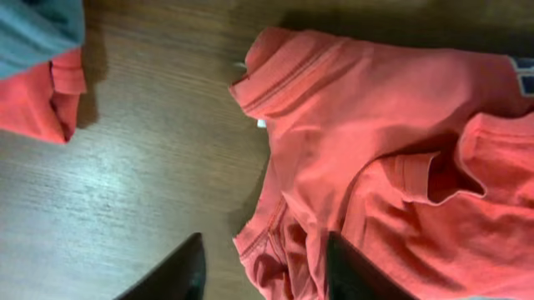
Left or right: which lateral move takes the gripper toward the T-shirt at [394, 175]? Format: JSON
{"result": "right"}
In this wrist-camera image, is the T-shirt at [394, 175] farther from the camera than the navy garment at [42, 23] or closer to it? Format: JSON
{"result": "farther"}
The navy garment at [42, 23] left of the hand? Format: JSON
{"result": true}
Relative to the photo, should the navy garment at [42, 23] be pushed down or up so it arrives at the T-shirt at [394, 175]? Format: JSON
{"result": "down"}
